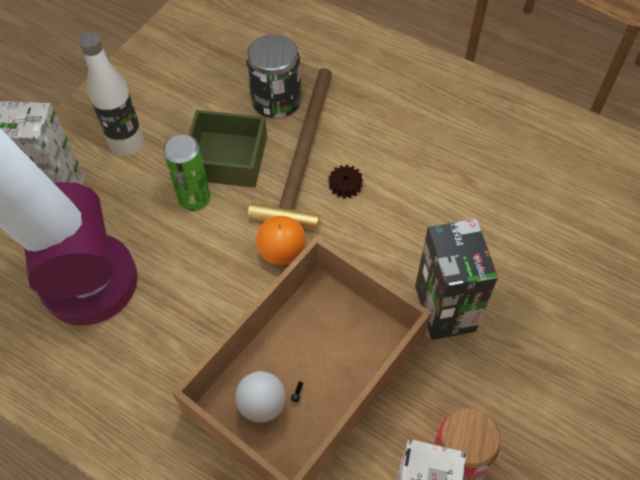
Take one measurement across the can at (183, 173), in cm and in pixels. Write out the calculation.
True size ≈ 4.9 cm
Opposite edges: (171, 177), (203, 168)
Apparent size = sqrt((203 - 171)^2 + (177 - 168)^2) = 33 px
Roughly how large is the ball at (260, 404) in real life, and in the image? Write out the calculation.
True size ≈ 6.5 cm
Opposite edges: (260, 371), (260, 422)
Apparent size = 422 - 371 = 51 px
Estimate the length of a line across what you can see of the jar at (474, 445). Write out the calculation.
True size ≈ 7.1 cm
Opposite edges: (449, 416), (490, 464)
Apparent size = sqrt((490 - 449)^2 + (464 - 416)^2) = 63 px
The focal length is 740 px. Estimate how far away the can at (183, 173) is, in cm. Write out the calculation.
Distance = focal length * true size / apparent size = 740 * 4.9 / 33 = 109.9 cm
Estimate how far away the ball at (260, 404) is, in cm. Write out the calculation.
Distance = focal length * true size / apparent size = 740 * 6.5 / 51 = 94.3 cm
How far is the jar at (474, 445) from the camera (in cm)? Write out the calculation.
Distance = focal length * true size / apparent size = 740 * 7.1 / 63 = 83.4 cm
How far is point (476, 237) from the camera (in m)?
0.959
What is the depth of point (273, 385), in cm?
96.4
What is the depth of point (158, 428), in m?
0.999
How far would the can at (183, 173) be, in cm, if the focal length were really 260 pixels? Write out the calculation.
Distance = focal length * true size / apparent size = 260 * 4.9 / 33 = 38.6 cm
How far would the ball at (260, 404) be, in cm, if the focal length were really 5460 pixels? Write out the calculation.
Distance = focal length * true size / apparent size = 5460 * 6.5 / 51 = 695.9 cm
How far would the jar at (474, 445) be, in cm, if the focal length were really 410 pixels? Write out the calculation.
Distance = focal length * true size / apparent size = 410 * 7.1 / 63 = 46.2 cm
